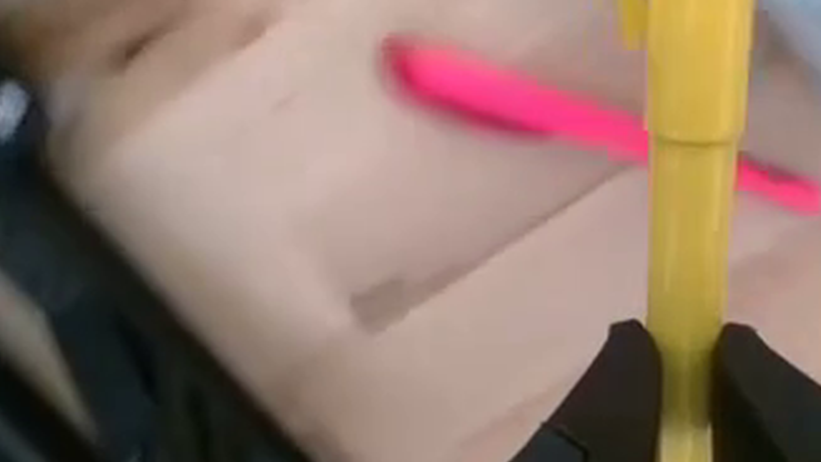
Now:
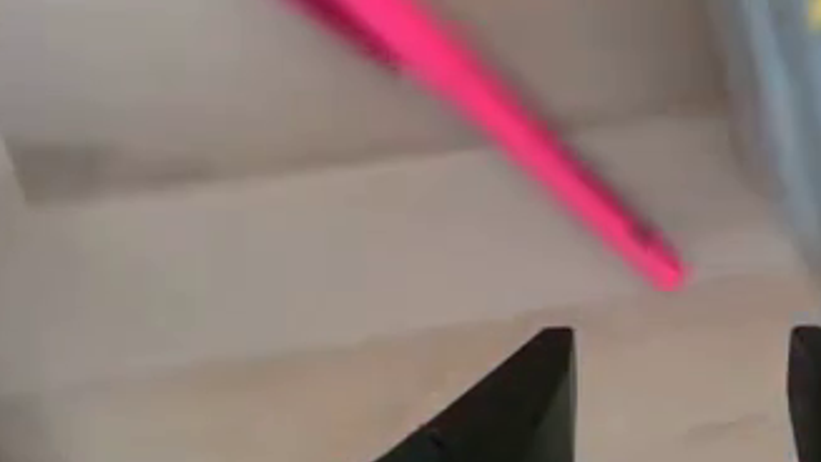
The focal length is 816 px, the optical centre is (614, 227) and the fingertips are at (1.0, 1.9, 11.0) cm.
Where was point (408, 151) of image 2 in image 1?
[579, 195]
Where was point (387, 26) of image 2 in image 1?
[532, 113]
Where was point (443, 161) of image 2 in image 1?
[604, 187]
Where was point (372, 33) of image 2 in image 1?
[526, 126]
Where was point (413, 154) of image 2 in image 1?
[583, 196]
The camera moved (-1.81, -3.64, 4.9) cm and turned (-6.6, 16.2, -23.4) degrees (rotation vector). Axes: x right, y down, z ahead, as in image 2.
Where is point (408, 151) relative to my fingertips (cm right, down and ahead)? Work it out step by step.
Same point in image 1: (579, 195)
Lens distortion: small
Without the rotation = (579, 195) rotated by (6.6, -16.2, 23.4) degrees = (380, 37)
Disparity in y = 37 - 151 = -114 px
Pixels from centre = 37 - 227 = -190 px
Depth = (focal length × move down - pixels from centre × move ahead) / disparity = (816 × (-3.64) - (-190) × 4.9) / (-114) = (-2970.24 - (-931)) / (-114) = -2039.24 / (-114) = 17.9 cm
Right of the camera = (x - centre x) × depth / focal length = (408 - 614) × 17.9 / 816 = -4.5 cm
Down from the camera = (y - centre y) × depth / focal length = (151 - 227) × 17.9 / 816 = -1.7 cm
From the fingertips = (right, down, depth) - fingertips = (-4.5, -1.7, 17.9) - (1.0, 1.9, 11.0) = (-5.5, -3.6, 6.9) cm
If I closed now, would that point be between the fingertips? no
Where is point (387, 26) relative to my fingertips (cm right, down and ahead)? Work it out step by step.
Same point in image 1: (532, 113)
Lens distortion: small
Without the rotation = (532, 113) rotated by (6.6, -16.2, 23.4) degrees = (366, -68)
Disparity in y = -68 - 26 = -94 px
Pixels from centre = -68 - 227 = -295 px
Depth = (focal length × move down - pixels from centre × move ahead) / disparity = (816 × (-3.64) - (-295) × 4.9) / (-94) = (-2970.24 - (-1445.5)) / (-94) = -1524.74 / (-94) = 16.2 cm
Right of the camera = (x - centre x) × depth / focal length = (387 - 614) × 16.2 / 816 = -4.5 cm
Down from the camera = (y - centre y) × depth / focal length = (26 - 227) × 16.2 / 816 = -4.0 cm
From the fingertips = (right, down, depth) - fingertips = (-4.5, -4.0, 16.2) - (1.0, 1.9, 11.0) = (-5.5, -5.9, 5.2) cm
If I closed now, would that point be between the fingertips? no
